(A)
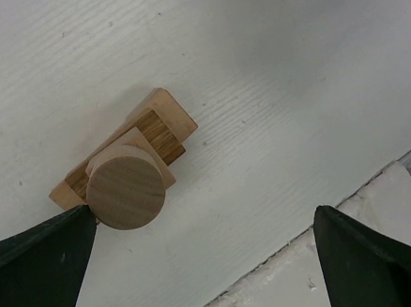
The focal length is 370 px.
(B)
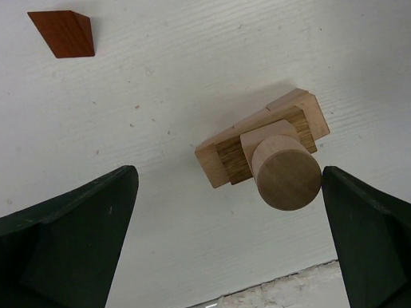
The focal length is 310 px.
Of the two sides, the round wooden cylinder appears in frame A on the left.
